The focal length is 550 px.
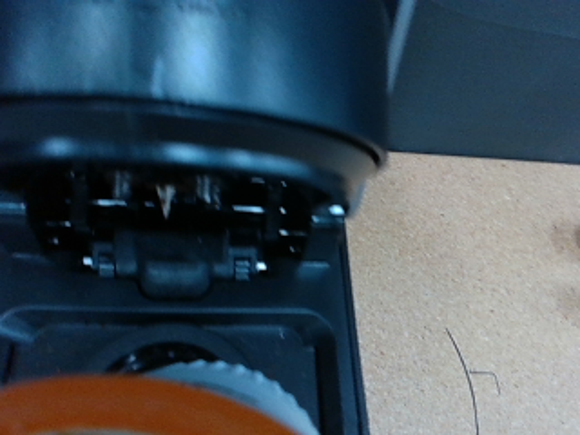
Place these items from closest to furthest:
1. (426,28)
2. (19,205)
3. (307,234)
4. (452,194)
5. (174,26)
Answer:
(174,26), (19,205), (307,234), (426,28), (452,194)

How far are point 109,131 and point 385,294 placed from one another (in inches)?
16.72

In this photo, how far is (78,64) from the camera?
0.280 feet

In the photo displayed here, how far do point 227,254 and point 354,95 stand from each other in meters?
0.08

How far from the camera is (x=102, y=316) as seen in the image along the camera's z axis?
6.84 inches

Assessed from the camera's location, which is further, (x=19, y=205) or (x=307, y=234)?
(x=307, y=234)

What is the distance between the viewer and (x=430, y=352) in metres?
0.47

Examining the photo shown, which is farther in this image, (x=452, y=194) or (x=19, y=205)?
(x=452, y=194)

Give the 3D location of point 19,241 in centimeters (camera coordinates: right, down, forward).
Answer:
(-8.5, 0.8, 17.0)

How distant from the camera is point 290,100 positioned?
3.73 inches

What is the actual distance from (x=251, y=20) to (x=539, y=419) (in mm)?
460

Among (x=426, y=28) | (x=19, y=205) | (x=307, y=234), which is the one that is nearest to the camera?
(x=19, y=205)

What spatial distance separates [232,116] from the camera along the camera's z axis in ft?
0.30

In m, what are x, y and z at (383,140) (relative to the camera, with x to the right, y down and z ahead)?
(0.018, -0.016, 0.118)

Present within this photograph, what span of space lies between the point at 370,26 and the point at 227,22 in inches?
1.34

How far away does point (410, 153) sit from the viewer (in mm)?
580

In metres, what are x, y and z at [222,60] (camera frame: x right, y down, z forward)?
(-0.012, -0.025, 0.089)

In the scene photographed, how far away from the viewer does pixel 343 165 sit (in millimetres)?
112

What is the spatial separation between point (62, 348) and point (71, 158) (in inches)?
4.00

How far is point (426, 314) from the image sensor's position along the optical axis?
0.49 meters

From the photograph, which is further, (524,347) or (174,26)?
(524,347)

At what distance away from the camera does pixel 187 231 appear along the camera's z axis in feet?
0.52

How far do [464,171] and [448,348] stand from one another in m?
0.20
